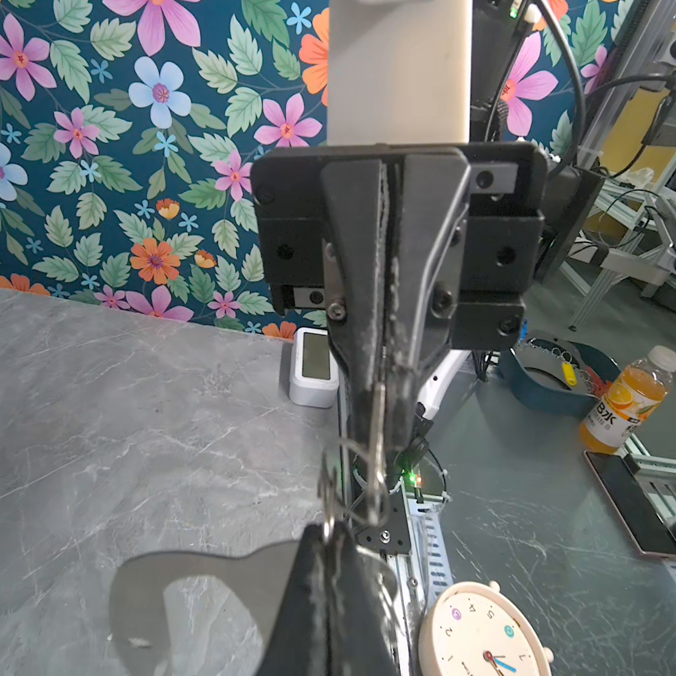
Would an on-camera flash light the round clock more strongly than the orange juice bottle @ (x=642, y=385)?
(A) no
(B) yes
(B)

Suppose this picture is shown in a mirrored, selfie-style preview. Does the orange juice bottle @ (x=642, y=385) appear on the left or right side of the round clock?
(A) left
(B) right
(A)

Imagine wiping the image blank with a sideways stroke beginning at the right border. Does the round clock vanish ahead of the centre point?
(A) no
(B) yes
(B)

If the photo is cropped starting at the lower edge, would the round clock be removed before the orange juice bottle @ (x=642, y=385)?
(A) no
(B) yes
(B)

